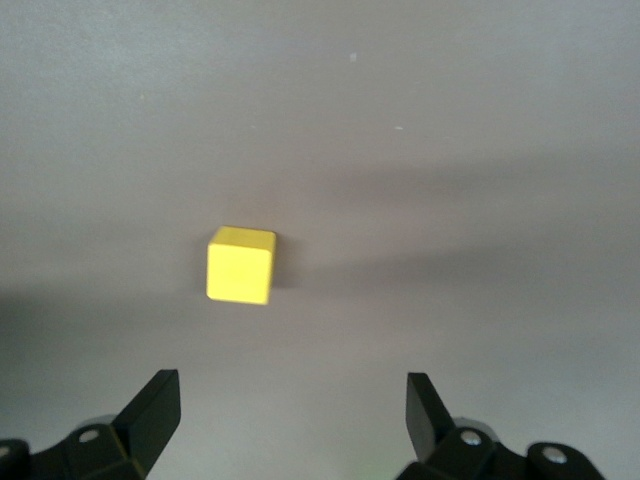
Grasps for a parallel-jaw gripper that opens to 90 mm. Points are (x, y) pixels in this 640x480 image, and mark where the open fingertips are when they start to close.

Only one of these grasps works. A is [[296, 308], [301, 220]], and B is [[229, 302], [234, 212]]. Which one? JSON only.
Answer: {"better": "B", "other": "misses"}

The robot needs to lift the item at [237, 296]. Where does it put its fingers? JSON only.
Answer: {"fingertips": [[203, 256], [285, 264]]}

